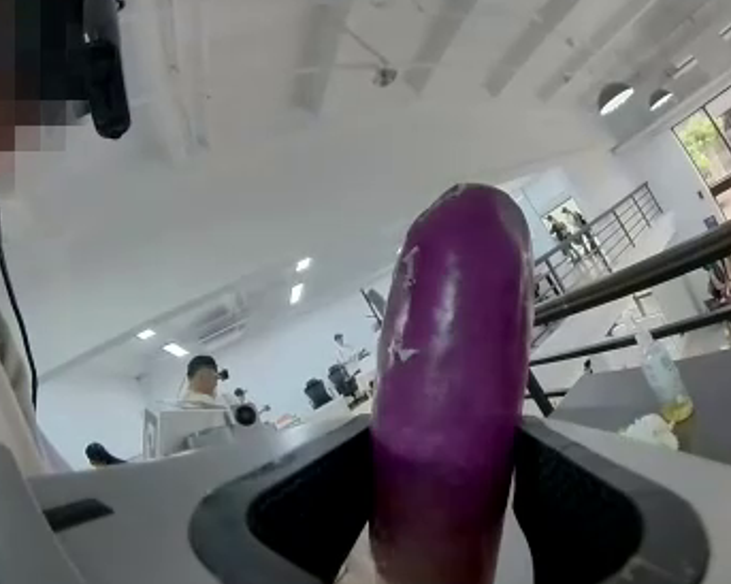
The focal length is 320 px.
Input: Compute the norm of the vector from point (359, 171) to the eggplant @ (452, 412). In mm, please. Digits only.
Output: 3368
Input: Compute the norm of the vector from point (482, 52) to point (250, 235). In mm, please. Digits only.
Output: 3426
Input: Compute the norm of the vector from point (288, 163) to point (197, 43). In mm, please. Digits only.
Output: 1372
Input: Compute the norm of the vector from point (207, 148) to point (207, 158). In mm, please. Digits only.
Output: 94
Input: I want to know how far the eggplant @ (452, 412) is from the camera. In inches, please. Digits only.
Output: 3.0
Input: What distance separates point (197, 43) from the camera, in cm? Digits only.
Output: 171.0
